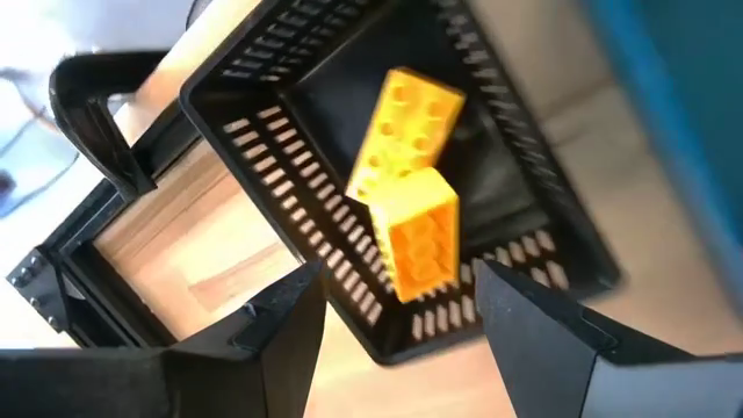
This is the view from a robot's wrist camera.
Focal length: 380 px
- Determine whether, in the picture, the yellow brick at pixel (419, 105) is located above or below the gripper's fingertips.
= Above
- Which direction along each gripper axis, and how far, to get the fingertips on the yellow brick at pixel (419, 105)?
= 0.9 cm right / 4.4 cm up / 7.0 cm forward
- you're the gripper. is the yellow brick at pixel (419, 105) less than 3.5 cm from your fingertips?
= Nope
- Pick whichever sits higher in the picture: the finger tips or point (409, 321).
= The finger tips
